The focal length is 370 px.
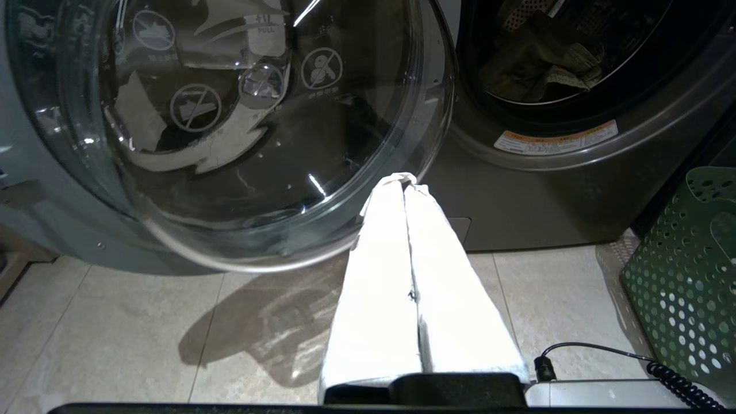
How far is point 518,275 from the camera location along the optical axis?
0.919 metres

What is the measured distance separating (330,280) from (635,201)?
73.6cm

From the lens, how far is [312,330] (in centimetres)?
82.5

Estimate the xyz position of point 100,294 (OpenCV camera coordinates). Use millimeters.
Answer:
(-642, 202, 892)

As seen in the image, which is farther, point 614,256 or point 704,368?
point 614,256

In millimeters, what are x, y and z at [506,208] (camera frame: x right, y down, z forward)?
(306, -4, 827)

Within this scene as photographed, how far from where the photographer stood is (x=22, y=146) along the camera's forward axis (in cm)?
30.4

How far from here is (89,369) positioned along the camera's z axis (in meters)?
0.773

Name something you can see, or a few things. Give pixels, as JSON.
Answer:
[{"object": "open door", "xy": [230, 114]}]

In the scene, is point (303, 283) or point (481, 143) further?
point (303, 283)

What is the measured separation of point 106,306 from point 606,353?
1.128 meters

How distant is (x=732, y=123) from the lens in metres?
0.730

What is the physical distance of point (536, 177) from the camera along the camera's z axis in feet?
2.500

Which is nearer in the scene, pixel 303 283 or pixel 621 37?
pixel 621 37

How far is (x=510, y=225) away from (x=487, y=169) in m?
0.203

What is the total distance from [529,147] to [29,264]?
121.7cm

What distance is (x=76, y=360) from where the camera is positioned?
78.7cm

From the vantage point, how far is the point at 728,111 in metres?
0.720
